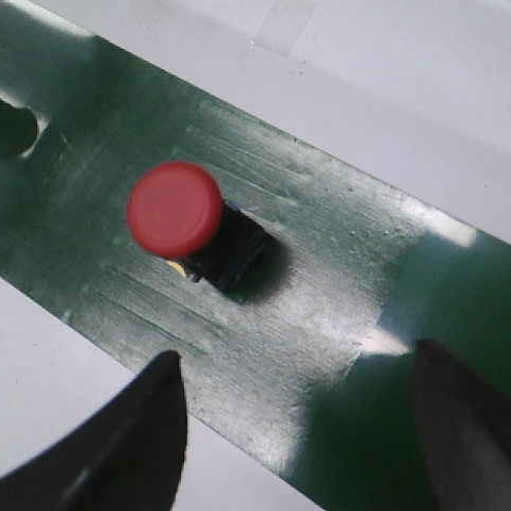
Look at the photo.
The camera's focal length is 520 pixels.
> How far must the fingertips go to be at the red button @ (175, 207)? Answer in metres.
Approx. 0.104 m
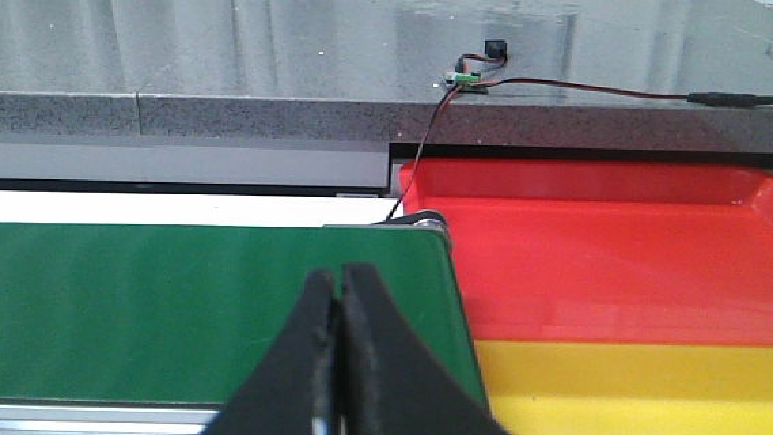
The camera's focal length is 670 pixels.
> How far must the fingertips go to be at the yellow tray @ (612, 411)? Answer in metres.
Approx. 0.312 m
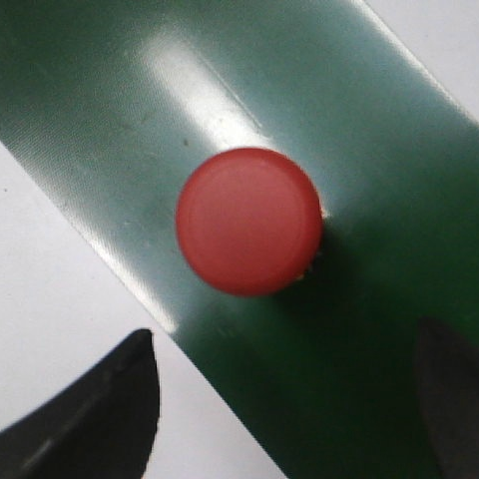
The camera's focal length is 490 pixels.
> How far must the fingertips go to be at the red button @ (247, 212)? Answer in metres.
Approx. 0.038 m
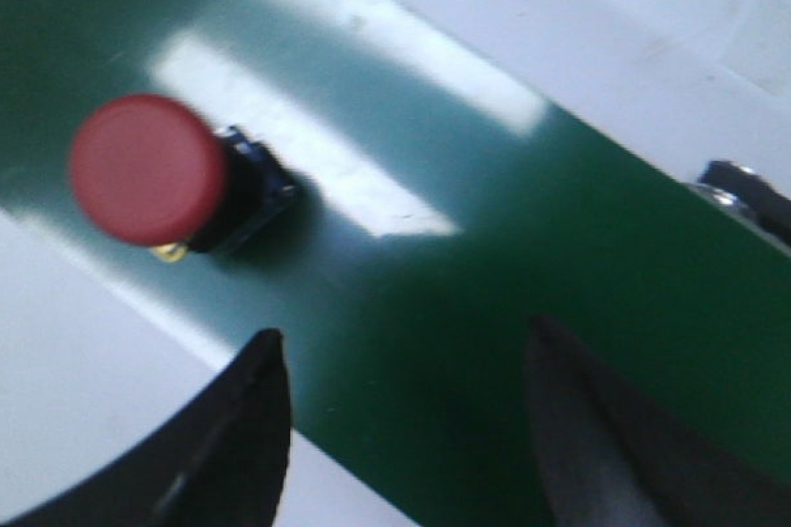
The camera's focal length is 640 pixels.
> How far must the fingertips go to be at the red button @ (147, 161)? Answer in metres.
Approx. 0.066 m
